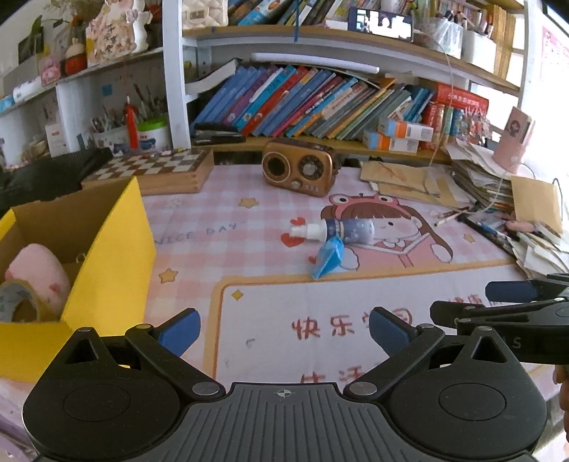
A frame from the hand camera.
**Question:** Point to a yellow cardboard box. Answer 'NOT_FOUND' if you can't see it.
**Answer:** <109, 256>

